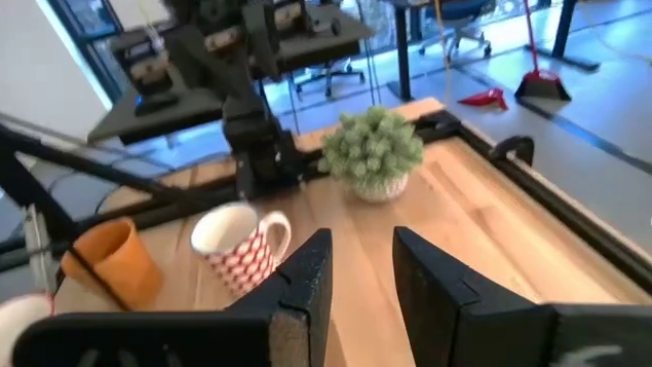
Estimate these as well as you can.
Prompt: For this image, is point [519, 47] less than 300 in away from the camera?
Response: Yes.

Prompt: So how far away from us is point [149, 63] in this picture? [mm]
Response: Approx. 298 mm.

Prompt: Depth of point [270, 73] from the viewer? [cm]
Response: Approx. 29.3 cm.

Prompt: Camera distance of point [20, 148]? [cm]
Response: Approx. 48.6 cm.

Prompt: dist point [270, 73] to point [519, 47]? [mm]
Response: Approx. 3698 mm.

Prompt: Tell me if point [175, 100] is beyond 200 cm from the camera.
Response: No.

